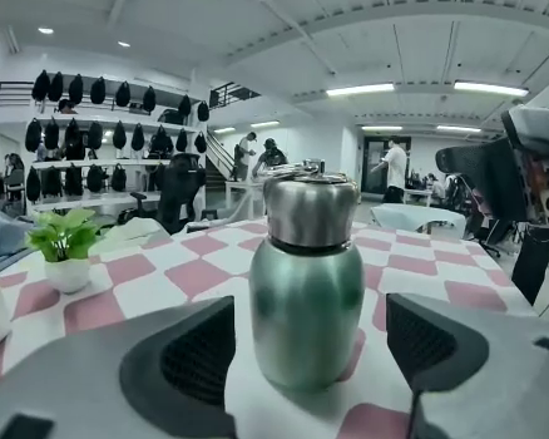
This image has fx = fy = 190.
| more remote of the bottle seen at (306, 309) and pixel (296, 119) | Pixel (296, 119) |
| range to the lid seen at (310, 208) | 0.08 m |
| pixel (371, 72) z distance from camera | 2.48 m |
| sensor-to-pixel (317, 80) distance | 3.21 m |
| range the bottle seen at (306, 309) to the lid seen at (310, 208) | 0.05 m |
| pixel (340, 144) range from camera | 4.45 m |
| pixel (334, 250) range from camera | 0.09 m |
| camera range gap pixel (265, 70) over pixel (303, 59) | 0.54 m |
